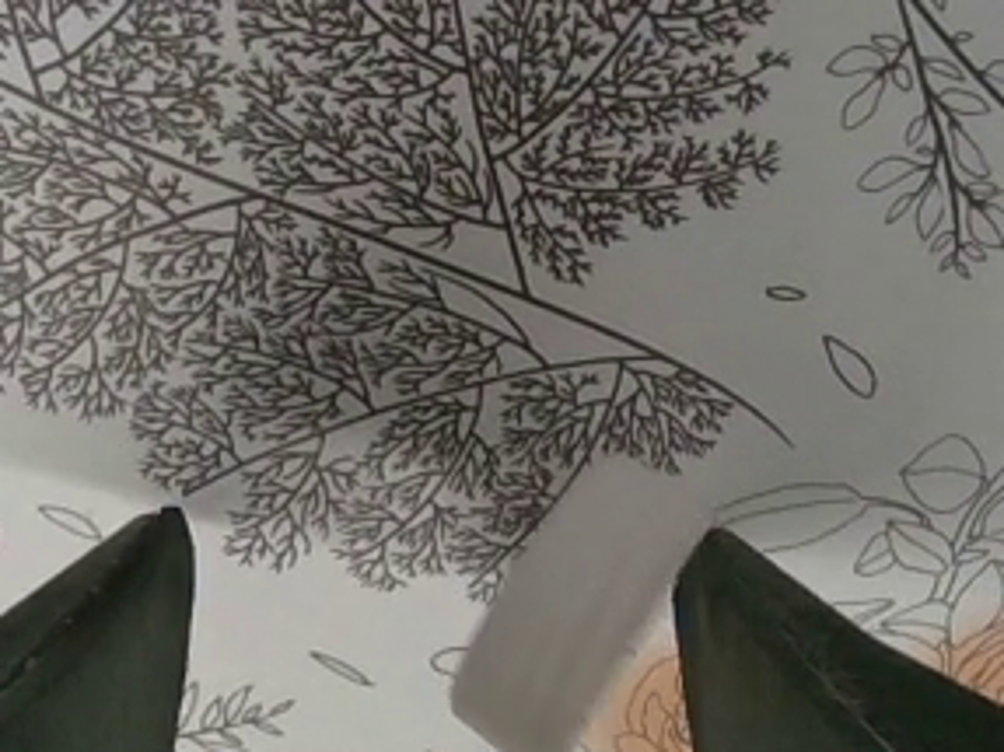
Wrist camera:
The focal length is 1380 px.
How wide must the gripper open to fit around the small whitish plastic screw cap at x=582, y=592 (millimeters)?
18 millimeters

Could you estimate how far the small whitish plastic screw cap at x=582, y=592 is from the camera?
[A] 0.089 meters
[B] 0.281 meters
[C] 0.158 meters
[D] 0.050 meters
[C]

